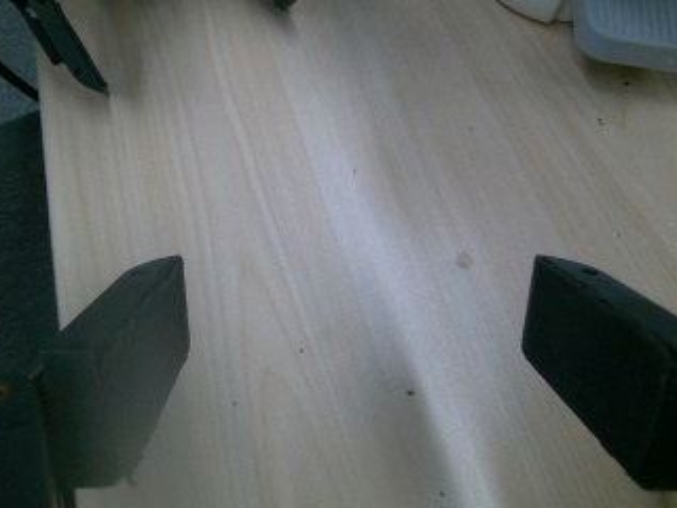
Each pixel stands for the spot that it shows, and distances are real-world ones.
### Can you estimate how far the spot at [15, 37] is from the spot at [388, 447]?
1.355 metres.

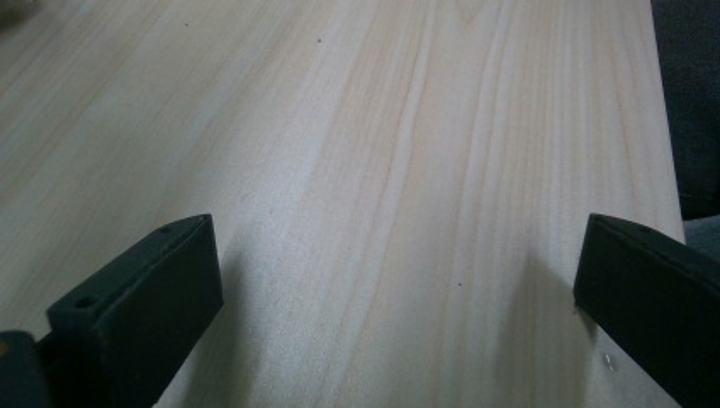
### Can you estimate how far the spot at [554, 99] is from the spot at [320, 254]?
0.099 metres.

